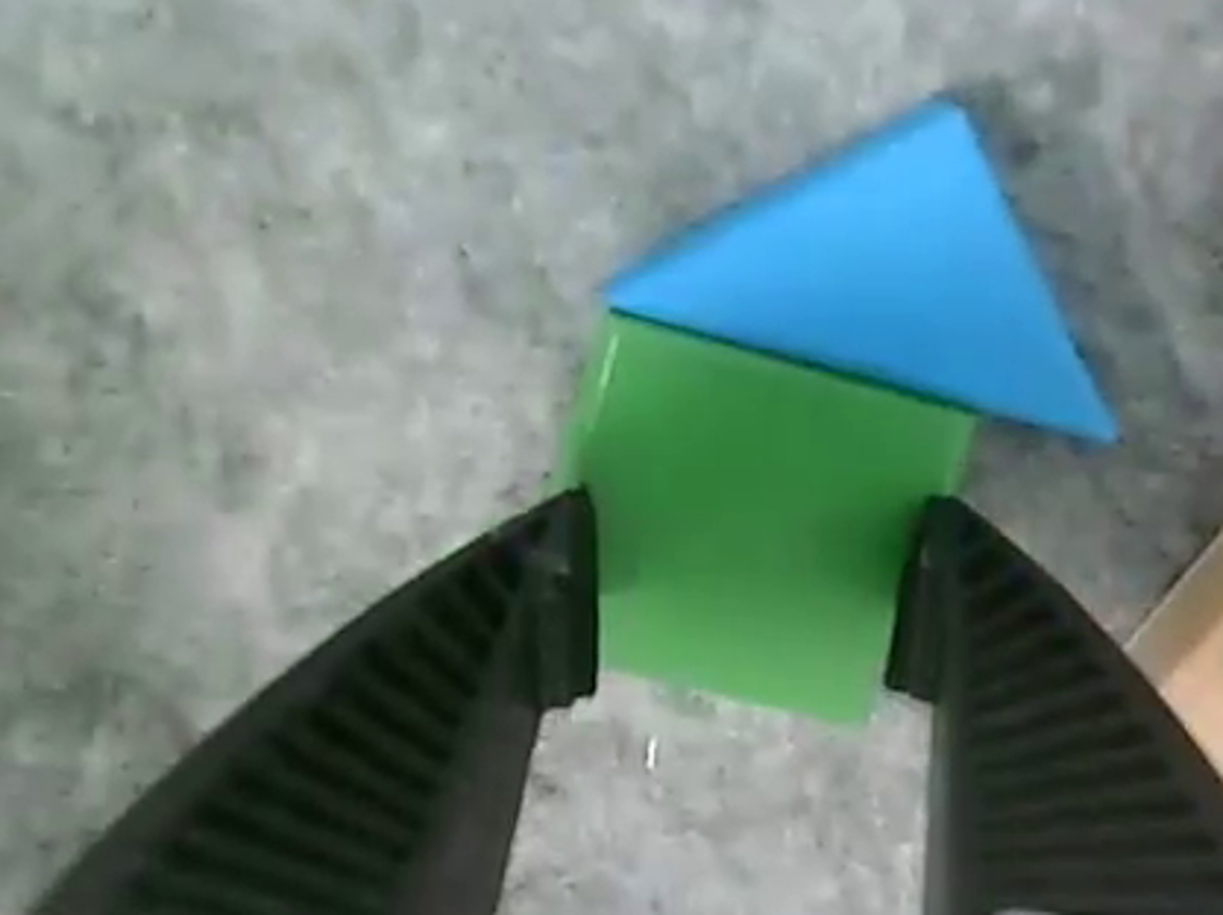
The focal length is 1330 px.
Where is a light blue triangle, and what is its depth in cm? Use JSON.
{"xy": [887, 268], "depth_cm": 11.5}
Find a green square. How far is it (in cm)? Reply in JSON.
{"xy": [764, 485], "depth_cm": 12.2}
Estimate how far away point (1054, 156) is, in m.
0.119
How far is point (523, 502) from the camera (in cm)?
13.3
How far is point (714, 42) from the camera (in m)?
0.118
